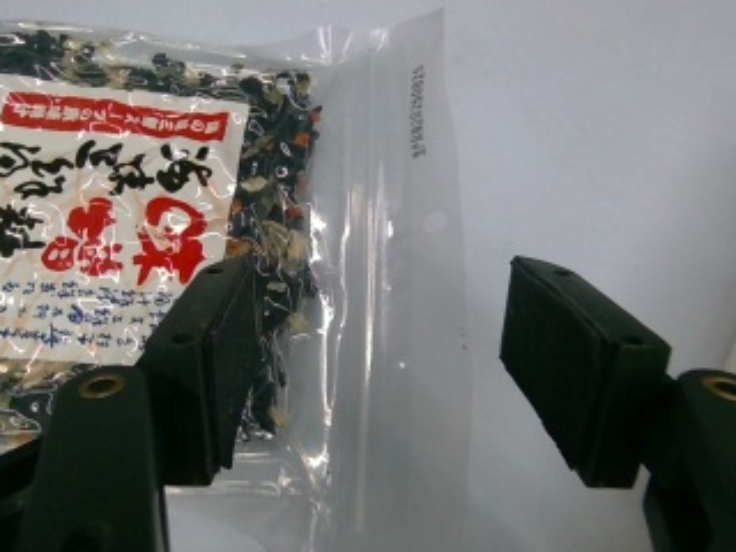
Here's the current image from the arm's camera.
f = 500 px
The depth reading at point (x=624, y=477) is 78 mm.
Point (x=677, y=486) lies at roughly 67 mm from the camera.
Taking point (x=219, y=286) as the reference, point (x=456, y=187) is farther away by 107 mm.
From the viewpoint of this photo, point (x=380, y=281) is 174 mm away.
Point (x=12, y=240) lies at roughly 148 mm from the camera.
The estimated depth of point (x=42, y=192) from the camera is 155 mm.
